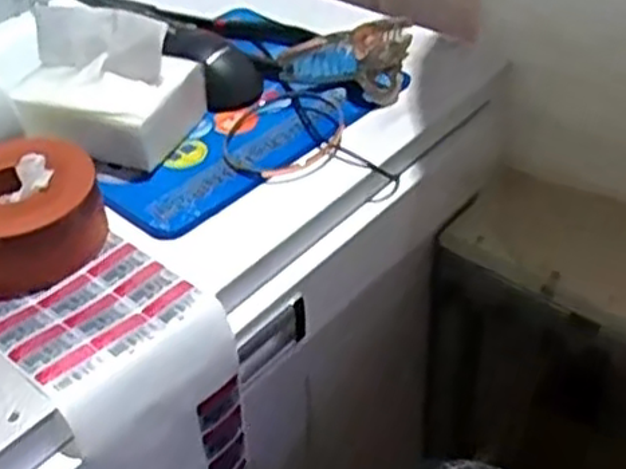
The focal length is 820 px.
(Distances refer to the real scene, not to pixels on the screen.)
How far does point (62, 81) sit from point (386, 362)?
0.377 m

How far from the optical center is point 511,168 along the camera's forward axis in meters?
0.656

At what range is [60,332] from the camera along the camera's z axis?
1.482ft

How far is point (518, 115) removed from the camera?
0.618 m

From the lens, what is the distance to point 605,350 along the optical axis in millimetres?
639

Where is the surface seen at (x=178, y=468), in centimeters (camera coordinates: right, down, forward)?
(-8.0, 13.9, 48.7)

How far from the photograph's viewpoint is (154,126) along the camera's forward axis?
545 millimetres

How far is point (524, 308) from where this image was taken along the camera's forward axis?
2.170 feet

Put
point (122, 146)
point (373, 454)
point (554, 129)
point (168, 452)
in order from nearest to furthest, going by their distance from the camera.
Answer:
point (168, 452) < point (122, 146) < point (554, 129) < point (373, 454)

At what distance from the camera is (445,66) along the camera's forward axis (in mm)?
651

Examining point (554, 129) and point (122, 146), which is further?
point (554, 129)

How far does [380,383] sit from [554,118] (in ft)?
0.971

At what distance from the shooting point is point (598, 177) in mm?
638

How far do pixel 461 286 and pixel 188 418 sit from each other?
12.01 inches

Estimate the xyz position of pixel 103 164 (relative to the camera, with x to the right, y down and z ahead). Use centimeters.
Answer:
(-14.4, -4.9, 56.6)

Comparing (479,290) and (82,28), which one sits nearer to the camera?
(82,28)

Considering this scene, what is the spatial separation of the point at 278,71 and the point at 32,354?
301mm

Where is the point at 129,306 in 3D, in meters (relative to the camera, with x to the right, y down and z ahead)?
(-0.105, 0.041, 0.471)

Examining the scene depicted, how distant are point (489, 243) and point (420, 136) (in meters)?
0.135

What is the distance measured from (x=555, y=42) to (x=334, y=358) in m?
0.314

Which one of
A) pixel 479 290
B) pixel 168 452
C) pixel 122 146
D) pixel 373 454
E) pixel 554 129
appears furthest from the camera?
pixel 373 454

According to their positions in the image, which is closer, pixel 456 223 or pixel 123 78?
pixel 123 78

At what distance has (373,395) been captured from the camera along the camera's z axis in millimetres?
759
